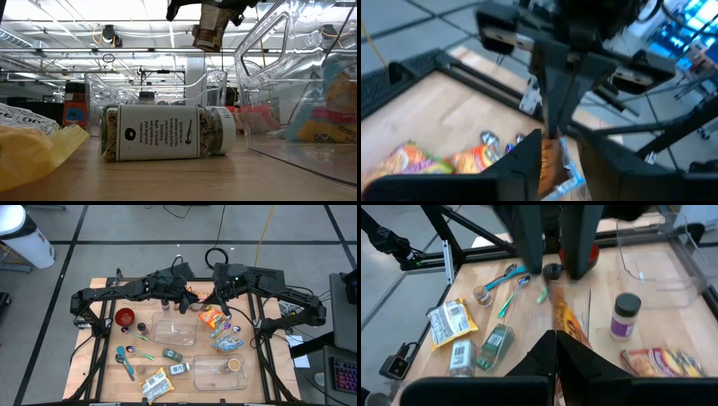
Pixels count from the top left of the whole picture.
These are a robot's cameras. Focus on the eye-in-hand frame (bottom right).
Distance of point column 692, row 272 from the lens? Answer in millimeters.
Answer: About 491 mm.
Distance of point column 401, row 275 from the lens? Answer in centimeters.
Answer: About 234.4 cm.
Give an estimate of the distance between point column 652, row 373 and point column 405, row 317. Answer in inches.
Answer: About 85.1 in.
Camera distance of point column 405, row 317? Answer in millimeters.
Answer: About 1858 mm.
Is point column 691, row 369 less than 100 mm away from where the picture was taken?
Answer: No.
